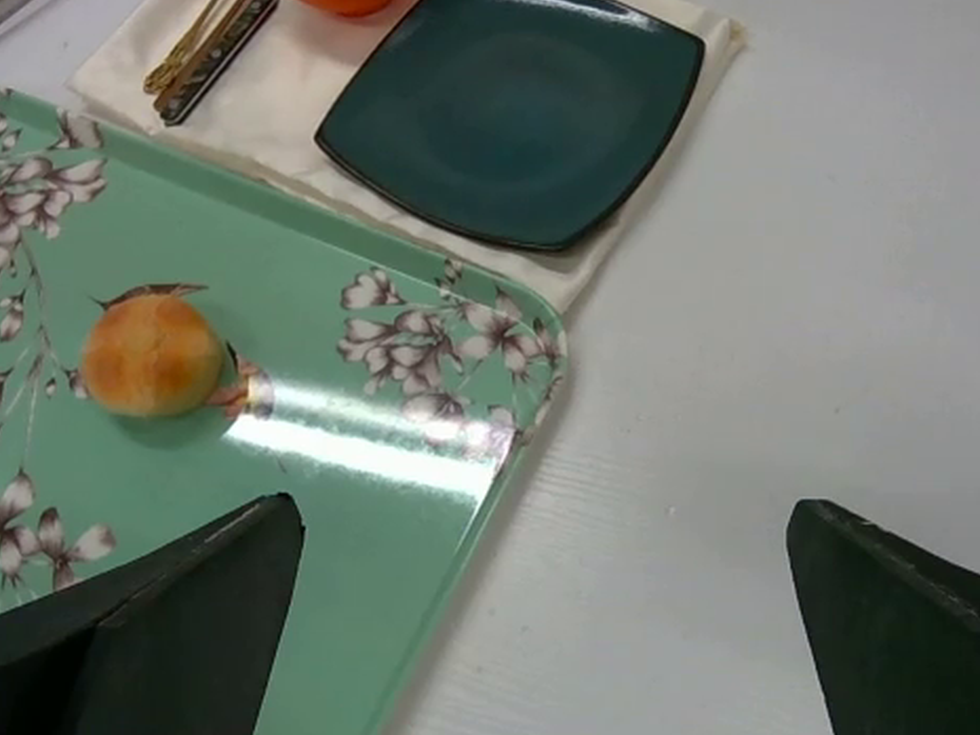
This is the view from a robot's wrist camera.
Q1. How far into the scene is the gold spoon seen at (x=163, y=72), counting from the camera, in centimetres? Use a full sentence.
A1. The camera is separated from the gold spoon seen at (x=163, y=72) by 52 centimetres.

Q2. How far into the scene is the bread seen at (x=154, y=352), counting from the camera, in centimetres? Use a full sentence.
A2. The camera is separated from the bread seen at (x=154, y=352) by 40 centimetres.

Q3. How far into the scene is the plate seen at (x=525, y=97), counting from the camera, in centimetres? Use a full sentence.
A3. The camera is separated from the plate seen at (x=525, y=97) by 48 centimetres.

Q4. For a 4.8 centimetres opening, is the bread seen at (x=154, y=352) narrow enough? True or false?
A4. false

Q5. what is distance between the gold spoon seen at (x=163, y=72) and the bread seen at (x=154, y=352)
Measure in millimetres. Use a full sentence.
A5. The gold spoon seen at (x=163, y=72) and the bread seen at (x=154, y=352) sit about 228 millimetres from each other.

